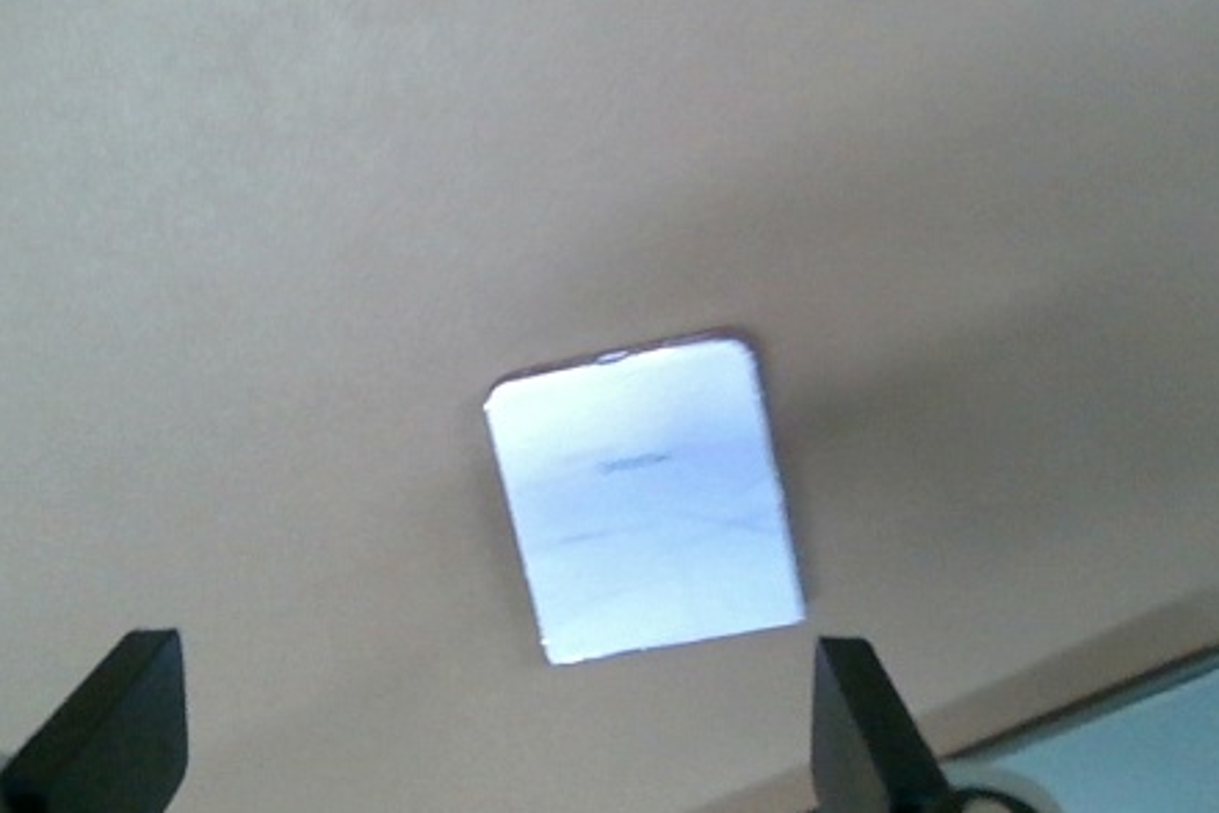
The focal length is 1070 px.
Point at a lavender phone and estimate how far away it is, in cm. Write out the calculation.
Pixel: (648, 501)
Opposite edges: (615, 355), (672, 646)
Span in the image = sqrt((672 - 615)**2 + (646 - 355)**2) = 297 px
Actual span ~ 8.6 cm
Depth = focal length * actual span / span in the image = 1070 * 8.6 / 297 = 31.0 cm
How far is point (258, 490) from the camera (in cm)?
31.8
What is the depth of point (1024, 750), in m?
0.313
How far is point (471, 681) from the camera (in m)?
0.325
